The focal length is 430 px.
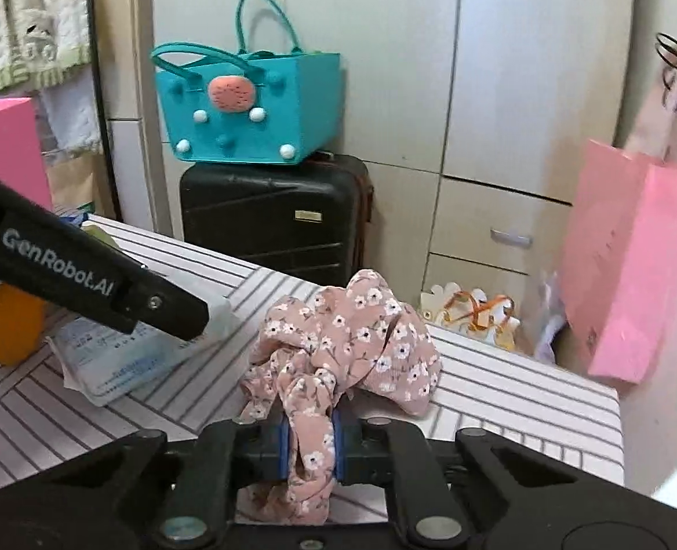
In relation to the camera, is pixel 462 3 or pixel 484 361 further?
pixel 462 3

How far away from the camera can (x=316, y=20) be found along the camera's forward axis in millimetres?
788

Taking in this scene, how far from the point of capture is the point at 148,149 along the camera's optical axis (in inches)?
47.84

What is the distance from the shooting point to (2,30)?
2.343ft

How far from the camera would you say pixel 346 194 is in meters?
0.764

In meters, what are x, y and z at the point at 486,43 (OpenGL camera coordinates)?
(0.292, 0.453, -0.721)

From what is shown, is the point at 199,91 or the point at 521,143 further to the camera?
the point at 521,143

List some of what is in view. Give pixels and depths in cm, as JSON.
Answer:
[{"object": "striped counter", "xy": [517, 386], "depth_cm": 19.5}, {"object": "pink floral cloth", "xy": [349, 345], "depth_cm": 14.2}, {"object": "teal felt bag", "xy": [251, 108], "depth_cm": 72.4}, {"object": "black suitcase", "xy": [274, 218], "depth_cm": 78.8}]

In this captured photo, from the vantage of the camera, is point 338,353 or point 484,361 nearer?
point 338,353

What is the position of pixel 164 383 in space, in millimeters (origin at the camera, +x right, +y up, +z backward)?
(-79, -49, -180)

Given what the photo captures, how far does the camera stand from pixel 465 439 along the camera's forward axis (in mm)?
88

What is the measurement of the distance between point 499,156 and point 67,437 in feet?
2.872

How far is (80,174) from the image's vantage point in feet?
3.662

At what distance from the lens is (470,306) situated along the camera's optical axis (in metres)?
0.961

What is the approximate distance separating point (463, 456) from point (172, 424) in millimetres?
126

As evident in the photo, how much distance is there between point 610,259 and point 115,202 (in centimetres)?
141.7

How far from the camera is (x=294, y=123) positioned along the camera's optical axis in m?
0.722

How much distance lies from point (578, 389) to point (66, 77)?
4.385 feet
